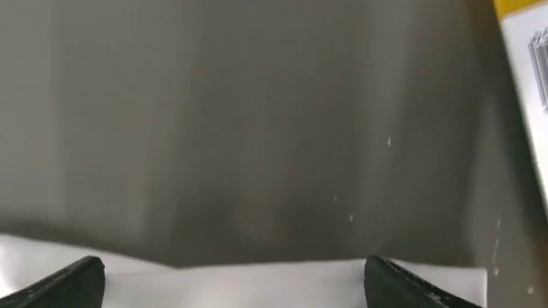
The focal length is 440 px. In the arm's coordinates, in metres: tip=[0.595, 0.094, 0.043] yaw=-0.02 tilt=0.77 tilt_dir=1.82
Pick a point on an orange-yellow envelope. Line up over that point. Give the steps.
Orange-yellow envelope: at (547, 104)
Where the gripper would land: (244, 255)
Error right in the image ≈ 0.089 m
Error up in the image ≈ 0.053 m
Image right, in the arm's axes = (cos(yaw), sin(yaw)) = (cos(-0.02), sin(-0.02)) = (1.000, -0.020)
Image up, in the arm's axes = (-sin(yaw), cos(yaw)) = (0.020, 1.000)
Move = error right × image right + error up × image up = 0.089 × (1.000, -0.020) + 0.053 × (0.020, 1.000) = (0.090, 0.051) m
Target = tip + move = (0.595, 0.094) + (0.090, 0.051) = (0.685, 0.145) m
Length of the move = √(0.090² + 0.051²) = 0.103 m
Lined up before the move (within 0.02 m)? 0.103 ≥ 0.02, so no
